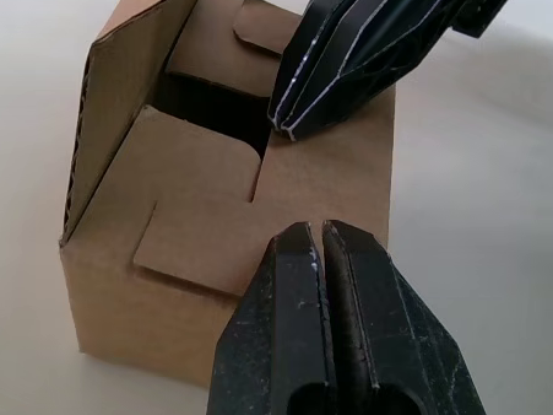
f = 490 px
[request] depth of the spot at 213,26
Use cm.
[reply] Looks like 13.7 centimetres.
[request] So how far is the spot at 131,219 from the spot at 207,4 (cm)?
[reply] About 7.6 centimetres.
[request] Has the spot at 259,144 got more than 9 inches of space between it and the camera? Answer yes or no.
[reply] no
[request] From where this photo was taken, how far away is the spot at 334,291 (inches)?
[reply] It's about 3.0 inches away.
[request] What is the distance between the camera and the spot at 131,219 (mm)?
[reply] Its depth is about 97 millimetres.
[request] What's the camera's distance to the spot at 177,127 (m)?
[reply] 0.111 metres from the camera.
